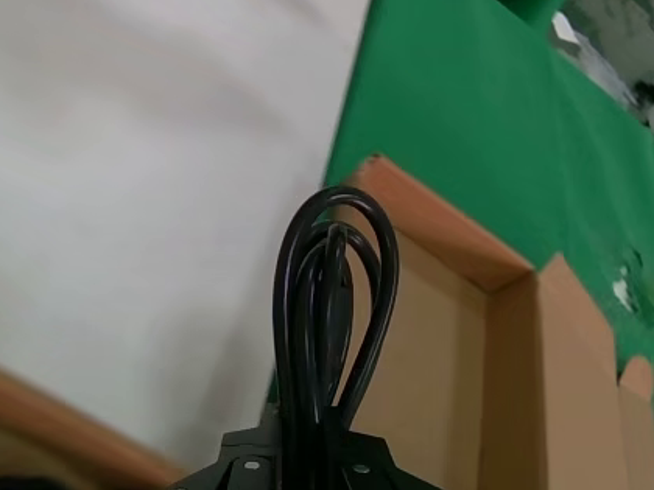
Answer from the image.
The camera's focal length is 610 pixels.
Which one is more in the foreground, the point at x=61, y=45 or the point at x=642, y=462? Closer: the point at x=61, y=45
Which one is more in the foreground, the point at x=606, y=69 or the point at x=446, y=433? Closer: the point at x=446, y=433
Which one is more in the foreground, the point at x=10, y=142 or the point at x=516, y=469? Closer: the point at x=10, y=142
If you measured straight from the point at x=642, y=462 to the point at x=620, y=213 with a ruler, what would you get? About 348 mm apart.
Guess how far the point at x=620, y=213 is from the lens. I'd estimate 832 mm.
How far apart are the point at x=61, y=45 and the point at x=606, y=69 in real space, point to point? ~3822 mm
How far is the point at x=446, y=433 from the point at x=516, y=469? 51 mm or so.
